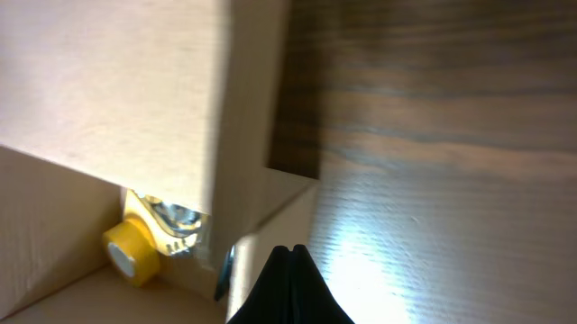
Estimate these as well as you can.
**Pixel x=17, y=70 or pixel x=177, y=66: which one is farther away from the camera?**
Between pixel x=177, y=66 and pixel x=17, y=70, the one that lies farther from the camera is pixel x=17, y=70.

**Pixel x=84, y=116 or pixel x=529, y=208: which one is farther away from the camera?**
Between pixel x=529, y=208 and pixel x=84, y=116, the one that lies farther from the camera is pixel x=529, y=208.

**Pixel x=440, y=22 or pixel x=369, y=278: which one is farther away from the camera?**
Between pixel x=369, y=278 and pixel x=440, y=22, the one that lies farther from the camera is pixel x=369, y=278.

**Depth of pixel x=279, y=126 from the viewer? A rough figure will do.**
The photo places pixel x=279, y=126 at a depth of 210 mm.

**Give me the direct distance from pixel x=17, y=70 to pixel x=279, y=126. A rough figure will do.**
Going straight from pixel x=17, y=70 to pixel x=279, y=126 covers 144 mm.

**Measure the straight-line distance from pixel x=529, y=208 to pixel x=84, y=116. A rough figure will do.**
The direct distance between pixel x=529, y=208 and pixel x=84, y=116 works out to 231 mm.

